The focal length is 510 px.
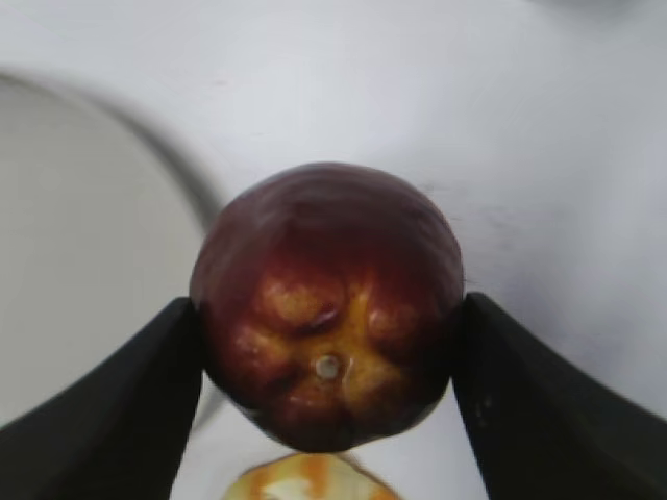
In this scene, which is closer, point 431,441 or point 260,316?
point 260,316

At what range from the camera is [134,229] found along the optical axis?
0.238 metres

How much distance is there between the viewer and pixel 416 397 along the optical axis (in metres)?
0.102

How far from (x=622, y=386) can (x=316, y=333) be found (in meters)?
0.206

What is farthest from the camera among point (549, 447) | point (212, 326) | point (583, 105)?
point (583, 105)

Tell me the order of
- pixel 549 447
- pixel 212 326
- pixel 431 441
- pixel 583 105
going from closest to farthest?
pixel 549 447 < pixel 212 326 < pixel 583 105 < pixel 431 441

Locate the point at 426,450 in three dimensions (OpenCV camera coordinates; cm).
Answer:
(4.5, 10.9, 25.4)

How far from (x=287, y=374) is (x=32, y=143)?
7.92 inches

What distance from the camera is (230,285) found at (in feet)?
0.336

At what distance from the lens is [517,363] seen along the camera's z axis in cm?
9.0

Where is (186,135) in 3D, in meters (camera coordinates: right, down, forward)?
(-0.069, -0.044, 0.237)

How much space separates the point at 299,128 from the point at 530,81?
101mm

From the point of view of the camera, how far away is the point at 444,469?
255mm

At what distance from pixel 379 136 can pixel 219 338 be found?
0.148m

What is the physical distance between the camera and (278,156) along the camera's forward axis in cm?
23.5

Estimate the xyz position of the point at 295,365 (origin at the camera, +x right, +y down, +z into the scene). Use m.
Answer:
(-0.008, 0.025, 0.097)

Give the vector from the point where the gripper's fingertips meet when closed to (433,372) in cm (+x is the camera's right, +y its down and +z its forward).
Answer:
(2.1, 0.3, -1.8)

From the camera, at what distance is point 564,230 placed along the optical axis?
0.229m

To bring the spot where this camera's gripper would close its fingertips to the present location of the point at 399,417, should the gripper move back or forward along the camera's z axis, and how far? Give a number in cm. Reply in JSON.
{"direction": "back", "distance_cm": 1.9}

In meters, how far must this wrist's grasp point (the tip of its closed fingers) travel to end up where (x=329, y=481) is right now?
0.150

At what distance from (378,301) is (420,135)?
145mm

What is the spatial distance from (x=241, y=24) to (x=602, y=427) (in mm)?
209

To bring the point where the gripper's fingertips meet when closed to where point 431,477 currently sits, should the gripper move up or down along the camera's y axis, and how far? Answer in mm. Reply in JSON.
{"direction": "down", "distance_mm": 97}

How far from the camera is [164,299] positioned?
24.3cm

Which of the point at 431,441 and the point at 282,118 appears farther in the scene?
the point at 431,441

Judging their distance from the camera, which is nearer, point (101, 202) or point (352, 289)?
point (352, 289)

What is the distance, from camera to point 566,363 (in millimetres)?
91
